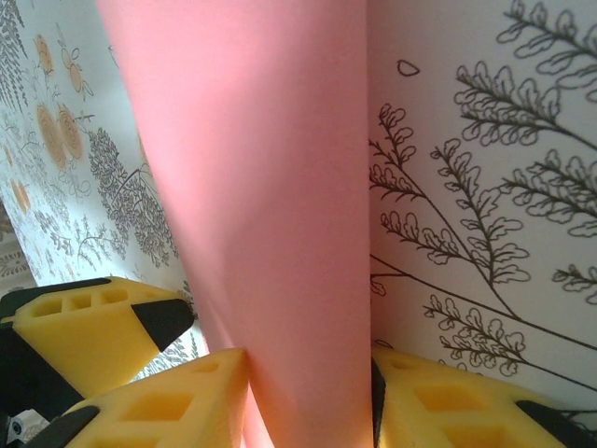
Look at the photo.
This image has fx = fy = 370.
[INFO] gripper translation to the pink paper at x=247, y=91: 1.1 cm to the left, 6.5 cm up, 0.3 cm forward
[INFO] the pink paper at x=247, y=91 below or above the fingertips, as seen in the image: above
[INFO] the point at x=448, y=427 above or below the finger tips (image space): below
